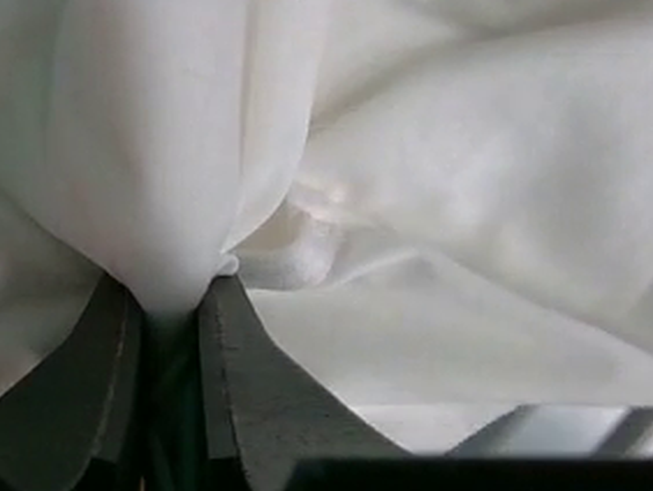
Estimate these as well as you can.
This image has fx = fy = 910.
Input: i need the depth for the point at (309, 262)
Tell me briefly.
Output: I'd estimate 153 mm.
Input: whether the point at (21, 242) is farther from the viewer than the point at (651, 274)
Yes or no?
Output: no
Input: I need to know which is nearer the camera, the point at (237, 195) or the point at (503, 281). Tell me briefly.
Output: Pretty sure it's the point at (237, 195).
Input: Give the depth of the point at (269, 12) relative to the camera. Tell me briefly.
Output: Roughly 141 mm from the viewpoint.
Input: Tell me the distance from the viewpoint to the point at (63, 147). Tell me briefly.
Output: Roughly 132 mm from the viewpoint.
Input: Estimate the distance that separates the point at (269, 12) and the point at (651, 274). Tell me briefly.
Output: About 88 mm apart.
